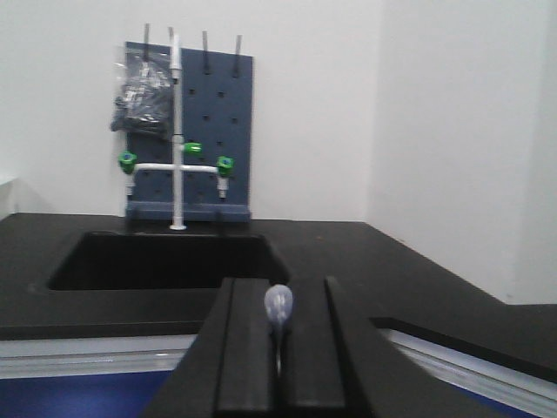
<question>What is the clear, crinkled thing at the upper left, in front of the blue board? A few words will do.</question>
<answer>A clear plastic bag</answer>
<question>Distance of the spot at (190,107) from the lens? Round it.</question>
<answer>1.4 m</answer>
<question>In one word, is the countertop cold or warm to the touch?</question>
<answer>Unknown</answer>
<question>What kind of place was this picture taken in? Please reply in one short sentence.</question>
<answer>It looks like a lab bench with a dark countertop against white walls.</answer>
<question>Has the black sink at pixel (157,259) got more than 0.92 m of space between it and the camera?</question>
<answer>yes</answer>
